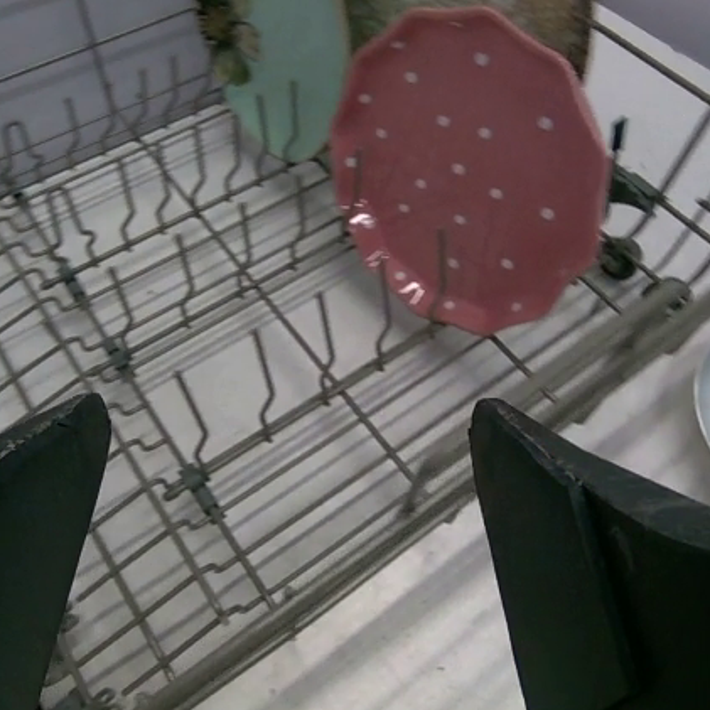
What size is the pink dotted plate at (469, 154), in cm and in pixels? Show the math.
Physical span ≈ 19.1 cm
Edge pixels: (407, 13), (530, 320)
Span in pixels = √((530 − 407)² + (320 − 13)²) = 331 px
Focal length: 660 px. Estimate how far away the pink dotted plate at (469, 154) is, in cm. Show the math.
Distance from the camera = focal length × physical span / span in pixels = 660 × 19.1 / 331 = 38.1 cm
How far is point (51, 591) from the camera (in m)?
0.12
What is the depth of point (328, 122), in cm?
46.2
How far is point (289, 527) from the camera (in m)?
0.41
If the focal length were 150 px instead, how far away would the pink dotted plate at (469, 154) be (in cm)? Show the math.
Distance from the camera = focal length × physical span / span in pixels = 150 × 19.1 / 331 = 8.7 cm
